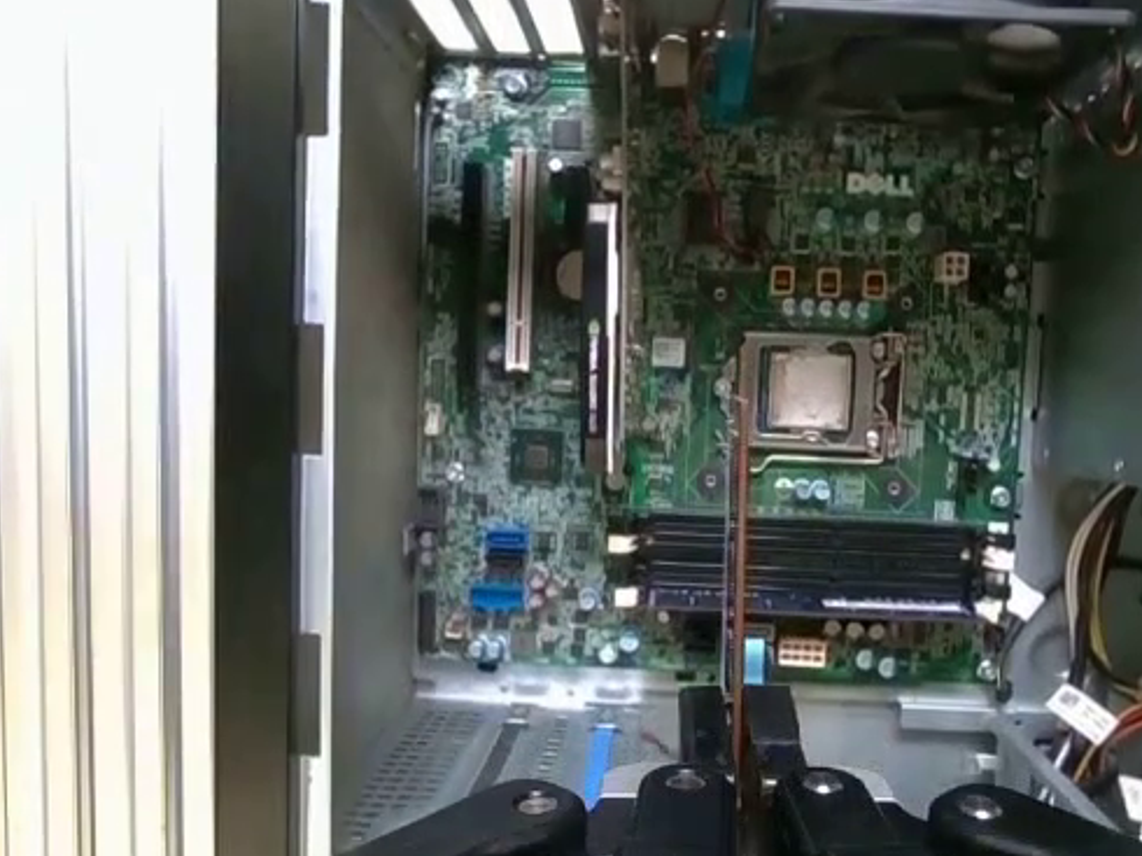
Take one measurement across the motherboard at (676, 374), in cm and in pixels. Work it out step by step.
Actual span ~ 24.4 cm
Edge pixels: (422, 361), (1020, 393)
Apparent span = sqrt((1020 - 422)**2 + (393 - 361)**2) = 599 px
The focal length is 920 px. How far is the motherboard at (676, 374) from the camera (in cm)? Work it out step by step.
Depth = focal length * actual span / apparent span = 920 * 24.4 / 599 = 37.5 cm
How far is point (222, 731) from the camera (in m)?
0.228
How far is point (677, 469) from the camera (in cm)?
37.8
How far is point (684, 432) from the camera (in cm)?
37.6
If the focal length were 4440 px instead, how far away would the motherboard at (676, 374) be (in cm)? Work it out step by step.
Depth = focal length * actual span / apparent span = 4440 * 24.4 / 599 = 180.9 cm
